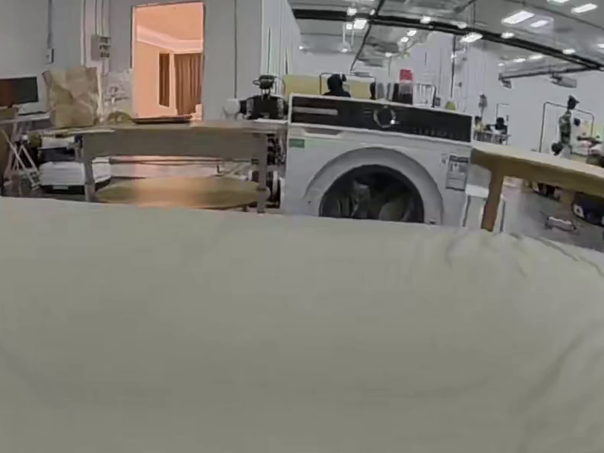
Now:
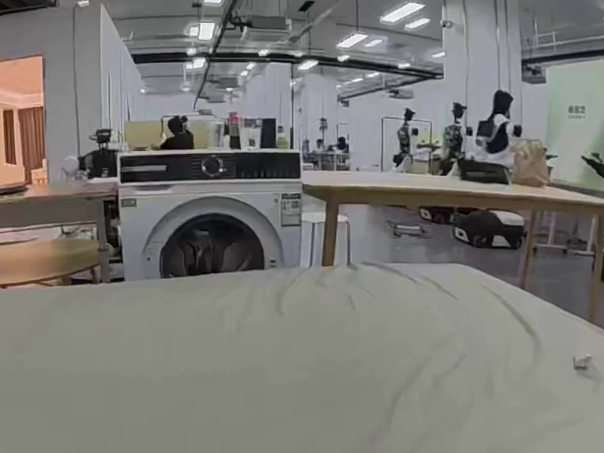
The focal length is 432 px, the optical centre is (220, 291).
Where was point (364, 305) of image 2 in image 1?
[528, 272]
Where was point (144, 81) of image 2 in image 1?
[303, 38]
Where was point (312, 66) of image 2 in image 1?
[475, 40]
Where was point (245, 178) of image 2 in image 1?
[415, 134]
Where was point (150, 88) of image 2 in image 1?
[308, 46]
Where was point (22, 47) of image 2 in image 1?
out of view
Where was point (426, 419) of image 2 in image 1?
[587, 384]
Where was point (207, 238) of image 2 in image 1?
[365, 192]
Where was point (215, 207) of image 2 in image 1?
[381, 159]
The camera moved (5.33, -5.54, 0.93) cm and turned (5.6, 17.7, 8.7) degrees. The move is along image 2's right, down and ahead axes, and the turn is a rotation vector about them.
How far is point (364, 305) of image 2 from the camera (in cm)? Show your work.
In image 1: (528, 272)
Lens distortion: too large to triangulate
Estimated depth ~ 75.4 cm
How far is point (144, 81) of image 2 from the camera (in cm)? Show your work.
In image 1: (303, 38)
Lens distortion: too large to triangulate
Estimated depth ~ 736.1 cm
